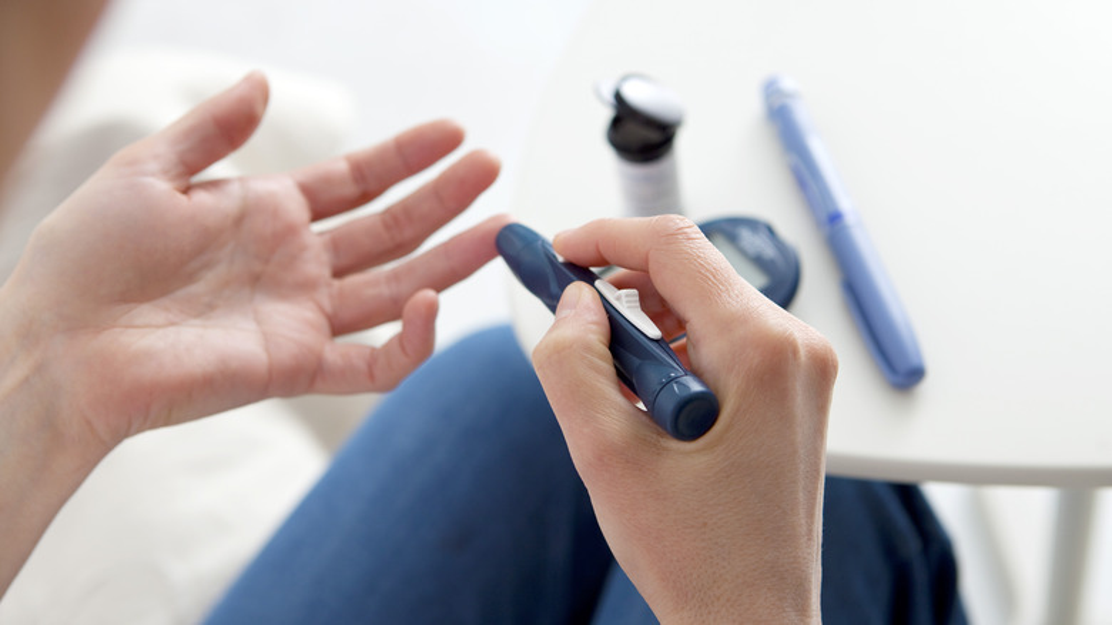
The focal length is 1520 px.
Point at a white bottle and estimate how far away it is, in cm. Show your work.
Location: (645, 143)
Edges: (635, 74), (655, 214)
Size in the image = √((655 − 635)² + (214 − 74)²) = 141 px
Actual size ≈ 5.9 cm
Distance = focal length × actual size / size in the image = 1520 × 5.9 / 141 = 63.6 cm
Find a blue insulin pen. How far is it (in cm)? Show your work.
Location: (847, 240)
Edges: (773, 77), (913, 385)
Size in the image = √((913 − 773)² + (385 − 77)²) = 338 px
Actual size ≈ 13.7 cm
Distance = focal length × actual size / size in the image = 1520 × 13.7 / 338 = 61.6 cm
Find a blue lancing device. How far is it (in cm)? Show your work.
Location: (626, 336)
Edges: (503, 227), (712, 424)
Size in the image = √((712 − 503)² + (424 − 227)²) = 287 px
Actual size ≈ 9.8 cm
Distance = focal length × actual size / size in the image = 1520 × 9.8 / 287 = 51.9 cm
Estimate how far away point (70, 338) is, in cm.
63.9
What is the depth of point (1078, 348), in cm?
58.6
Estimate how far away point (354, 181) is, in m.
0.702
